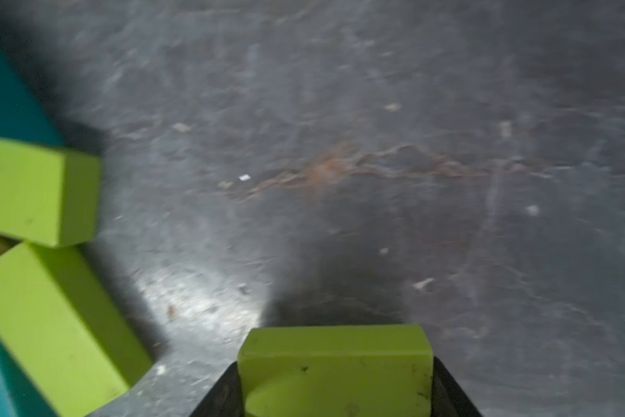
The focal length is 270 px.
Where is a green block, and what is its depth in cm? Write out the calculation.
Location: (329, 380)
Opposite edges: (241, 382), (431, 378)
Size in the image = √((431 - 241)² + (382 - 378)²) = 190 px
True size ≈ 6.0 cm
Distance = focal length · true size / size in the image = 270 · 6.0 / 190 = 8.5 cm
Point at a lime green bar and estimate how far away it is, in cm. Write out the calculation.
Location: (26, 188)
Opposite edges: (17, 238), (31, 144)
Size in the image = √((31 - 17)² + (238 - 144)²) = 95 px
True size ≈ 3.0 cm
Distance = focal length · true size / size in the image = 270 · 3.0 / 95 = 8.5 cm
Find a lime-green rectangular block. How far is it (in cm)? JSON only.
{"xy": [42, 301], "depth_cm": 9.2}
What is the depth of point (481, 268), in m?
0.102
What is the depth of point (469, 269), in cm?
10.2
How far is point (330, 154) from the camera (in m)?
0.098
